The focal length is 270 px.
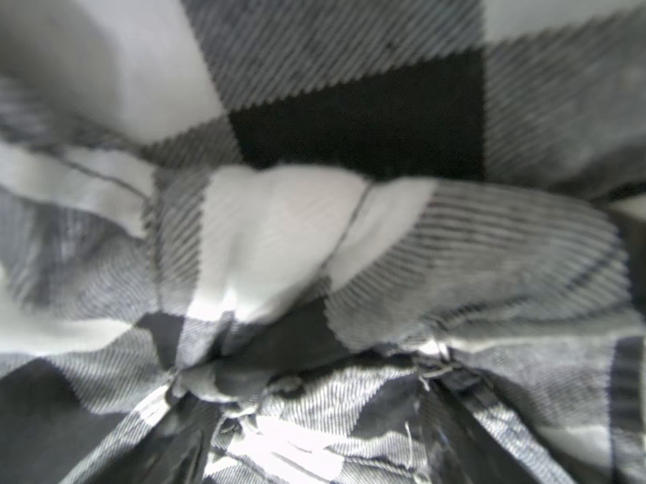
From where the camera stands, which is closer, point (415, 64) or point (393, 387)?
point (415, 64)

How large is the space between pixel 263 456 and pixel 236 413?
0.094 feet

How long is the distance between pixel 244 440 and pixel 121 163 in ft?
0.30

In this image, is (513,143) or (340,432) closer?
(513,143)

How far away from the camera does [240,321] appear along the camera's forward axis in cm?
7.2

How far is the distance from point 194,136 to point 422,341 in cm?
7.5

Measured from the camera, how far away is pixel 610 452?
0.224 ft

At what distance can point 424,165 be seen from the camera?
0.215ft

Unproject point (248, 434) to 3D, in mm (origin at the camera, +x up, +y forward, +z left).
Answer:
(-62, 94, 26)

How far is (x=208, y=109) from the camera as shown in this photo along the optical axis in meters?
0.06

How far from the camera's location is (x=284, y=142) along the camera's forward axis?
0.06 metres

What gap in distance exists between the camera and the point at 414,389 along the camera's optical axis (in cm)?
8.3

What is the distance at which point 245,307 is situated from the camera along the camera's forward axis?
0.07 m

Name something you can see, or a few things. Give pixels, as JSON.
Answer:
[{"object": "shirt", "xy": [323, 234]}]

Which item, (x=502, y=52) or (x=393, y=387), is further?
(x=393, y=387)

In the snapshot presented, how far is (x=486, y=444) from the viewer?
0.212ft

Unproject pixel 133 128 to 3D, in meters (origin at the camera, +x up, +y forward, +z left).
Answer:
(0.025, 0.063, 0.044)
